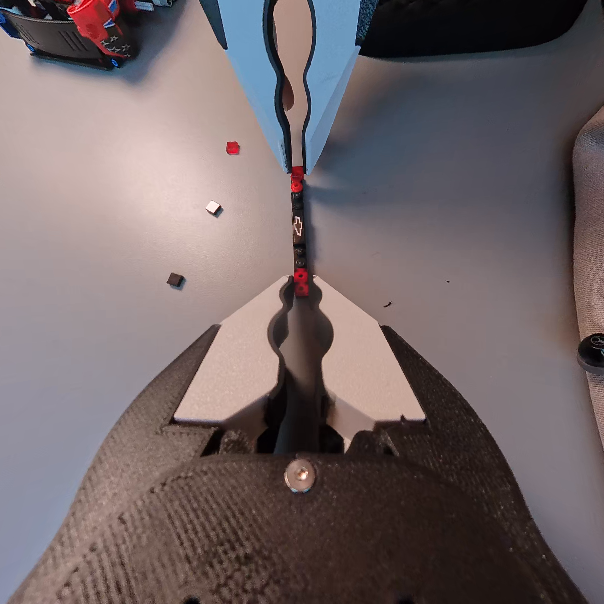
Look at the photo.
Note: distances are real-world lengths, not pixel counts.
d(the spot at column 416, row 355, the spot at column 175, row 423) ... 7.3 centimetres
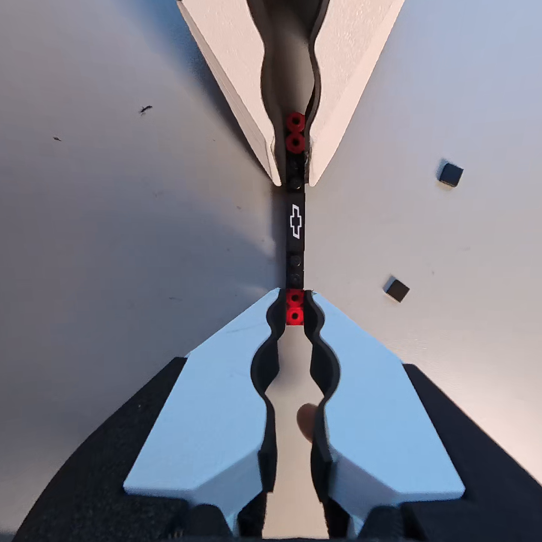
d(the spot at column 67, row 428, the spot at column 63, row 211) ... 9.8 centimetres
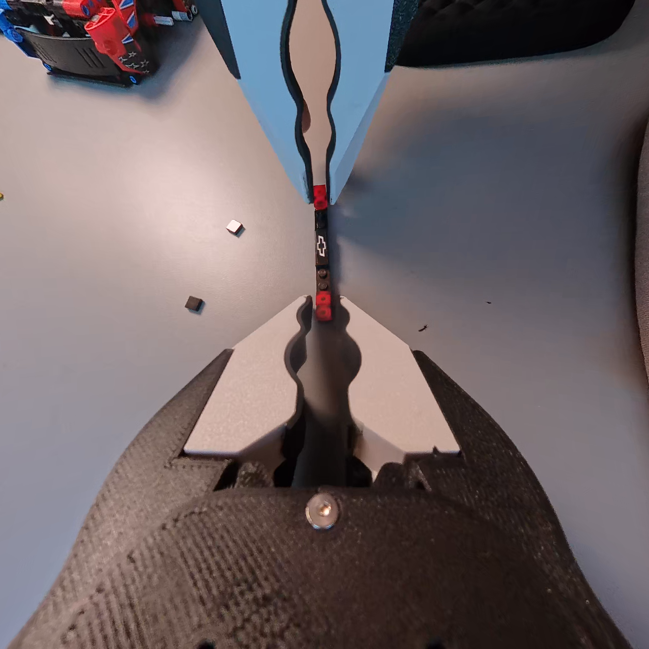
d(the spot at column 3, row 532, the spot at column 489, row 83) ... 39.5 centimetres
